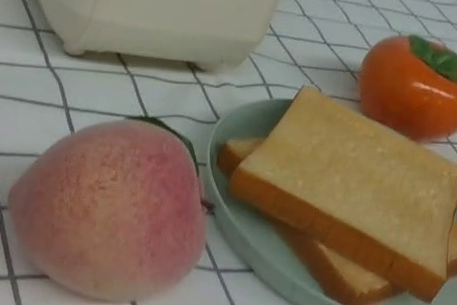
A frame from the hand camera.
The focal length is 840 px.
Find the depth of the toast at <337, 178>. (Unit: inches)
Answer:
The toast at <337, 178> sits about 17.4 inches away.
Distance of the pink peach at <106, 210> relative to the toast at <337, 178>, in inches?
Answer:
Best guess: 6.3 inches.
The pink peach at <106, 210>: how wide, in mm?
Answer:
I'd estimate 73 millimetres.
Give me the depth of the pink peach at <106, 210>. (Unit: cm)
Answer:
Roughly 31.4 centimetres from the viewpoint.
